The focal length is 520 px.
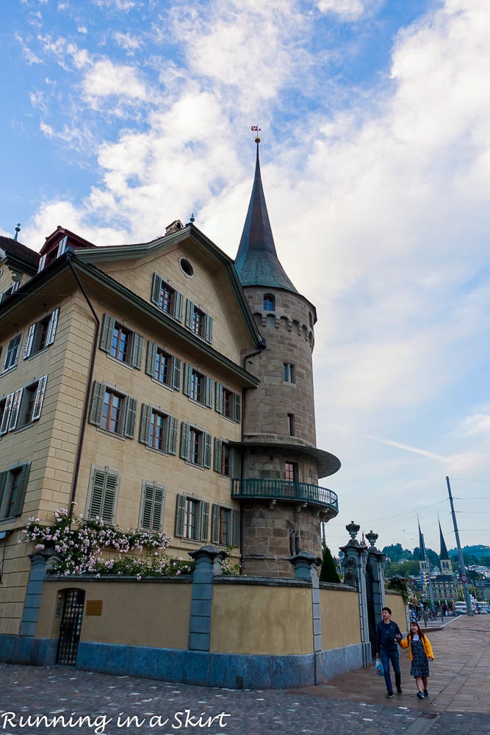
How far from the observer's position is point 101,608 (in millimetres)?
13000

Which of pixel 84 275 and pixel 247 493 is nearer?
pixel 84 275

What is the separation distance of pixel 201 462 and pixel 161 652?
10.7 meters

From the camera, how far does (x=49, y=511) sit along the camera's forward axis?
15.3 m

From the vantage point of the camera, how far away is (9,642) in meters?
14.4

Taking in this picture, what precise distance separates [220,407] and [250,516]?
5.14m

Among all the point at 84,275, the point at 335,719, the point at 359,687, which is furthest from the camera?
the point at 84,275

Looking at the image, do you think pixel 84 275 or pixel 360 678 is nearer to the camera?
pixel 360 678

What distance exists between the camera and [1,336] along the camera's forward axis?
2189cm

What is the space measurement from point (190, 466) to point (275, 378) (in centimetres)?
771

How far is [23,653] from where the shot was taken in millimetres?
13984

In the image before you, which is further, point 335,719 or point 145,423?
point 145,423

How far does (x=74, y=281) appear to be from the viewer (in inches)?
723

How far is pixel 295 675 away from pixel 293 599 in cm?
150

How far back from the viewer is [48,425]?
16.3 meters

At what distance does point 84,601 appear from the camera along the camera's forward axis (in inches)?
536

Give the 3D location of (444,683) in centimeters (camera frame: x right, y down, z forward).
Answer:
(468, 739, 1220)

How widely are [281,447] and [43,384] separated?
457 inches

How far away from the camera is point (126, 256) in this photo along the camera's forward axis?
20.3 meters

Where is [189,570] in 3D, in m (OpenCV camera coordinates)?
(-1.41, 5.19, 13.30)

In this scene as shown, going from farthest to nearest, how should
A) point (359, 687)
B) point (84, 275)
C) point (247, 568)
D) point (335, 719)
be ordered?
point (247, 568), point (84, 275), point (359, 687), point (335, 719)

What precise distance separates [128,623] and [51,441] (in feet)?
20.0

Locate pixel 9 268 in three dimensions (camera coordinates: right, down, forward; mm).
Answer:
(-10226, -4285, 22578)
